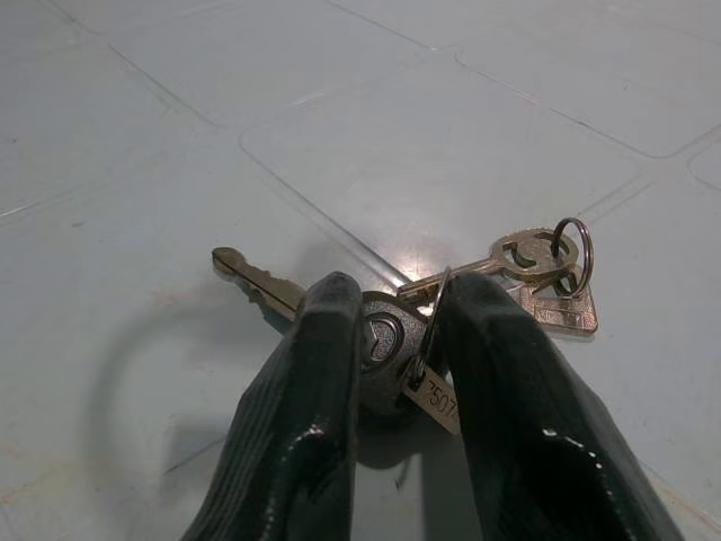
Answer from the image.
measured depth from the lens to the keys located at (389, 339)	10 centimeters
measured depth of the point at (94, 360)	11 centimeters
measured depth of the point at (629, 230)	14 centimeters
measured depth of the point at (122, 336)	11 centimeters
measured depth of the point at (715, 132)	17 centimeters
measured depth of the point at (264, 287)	12 centimeters
